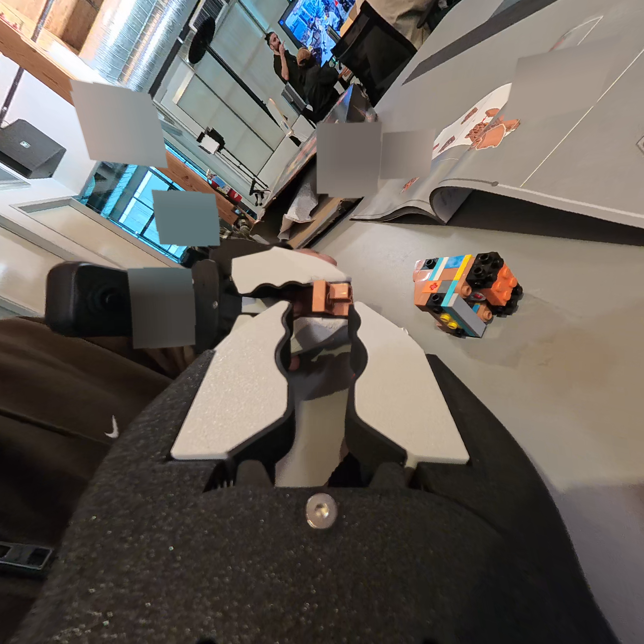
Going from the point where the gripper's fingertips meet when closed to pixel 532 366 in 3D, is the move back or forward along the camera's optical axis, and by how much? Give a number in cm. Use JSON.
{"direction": "back", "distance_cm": 2.0}

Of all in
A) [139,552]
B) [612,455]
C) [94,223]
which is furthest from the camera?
[94,223]

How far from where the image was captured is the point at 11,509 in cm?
16.9

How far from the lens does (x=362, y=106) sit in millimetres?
503

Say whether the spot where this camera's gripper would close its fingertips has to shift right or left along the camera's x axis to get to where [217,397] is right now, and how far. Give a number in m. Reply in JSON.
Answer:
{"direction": "left", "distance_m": 0.029}

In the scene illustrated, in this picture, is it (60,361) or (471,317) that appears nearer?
(471,317)

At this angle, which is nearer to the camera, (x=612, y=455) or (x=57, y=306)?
(x=612, y=455)

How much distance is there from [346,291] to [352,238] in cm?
22.5

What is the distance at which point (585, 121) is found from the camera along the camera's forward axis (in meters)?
0.138

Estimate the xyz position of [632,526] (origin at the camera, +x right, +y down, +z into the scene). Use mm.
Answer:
(95, 62, 82)

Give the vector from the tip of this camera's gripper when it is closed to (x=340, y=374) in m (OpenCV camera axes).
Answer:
(0.016, 0.052, 0.078)

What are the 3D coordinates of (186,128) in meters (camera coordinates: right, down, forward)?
(-2.389, -3.399, 4.758)

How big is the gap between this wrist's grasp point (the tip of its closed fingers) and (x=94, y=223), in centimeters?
446.8

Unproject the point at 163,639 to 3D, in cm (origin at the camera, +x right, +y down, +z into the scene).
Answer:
(-2.2, 4.3, 3.7)

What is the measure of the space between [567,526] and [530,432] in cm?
3.1

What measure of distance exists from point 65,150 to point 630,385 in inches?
196.40

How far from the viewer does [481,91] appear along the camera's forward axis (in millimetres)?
292

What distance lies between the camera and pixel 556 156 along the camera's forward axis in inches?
5.50

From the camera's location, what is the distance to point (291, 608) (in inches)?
1.55

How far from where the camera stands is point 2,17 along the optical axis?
73.92 inches

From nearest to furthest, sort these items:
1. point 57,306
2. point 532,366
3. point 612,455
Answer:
1. point 612,455
2. point 532,366
3. point 57,306

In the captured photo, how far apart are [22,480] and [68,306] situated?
5.18 inches

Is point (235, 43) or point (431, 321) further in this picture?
point (235, 43)

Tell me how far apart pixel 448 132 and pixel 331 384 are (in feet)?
0.907

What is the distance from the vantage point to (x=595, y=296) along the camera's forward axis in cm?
12.0

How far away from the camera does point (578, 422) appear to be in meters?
0.103

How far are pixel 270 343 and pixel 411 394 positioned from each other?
1.97 inches
